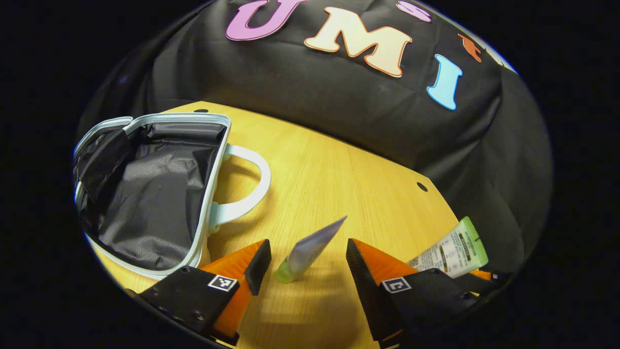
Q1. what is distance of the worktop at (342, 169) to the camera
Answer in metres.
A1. 0.379

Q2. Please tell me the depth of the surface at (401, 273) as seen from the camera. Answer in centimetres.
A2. 7.0

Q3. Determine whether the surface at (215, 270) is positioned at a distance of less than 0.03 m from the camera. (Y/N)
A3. N

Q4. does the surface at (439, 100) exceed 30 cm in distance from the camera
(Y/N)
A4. Y

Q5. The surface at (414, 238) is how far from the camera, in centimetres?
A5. 23.7

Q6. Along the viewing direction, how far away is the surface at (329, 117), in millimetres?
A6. 497

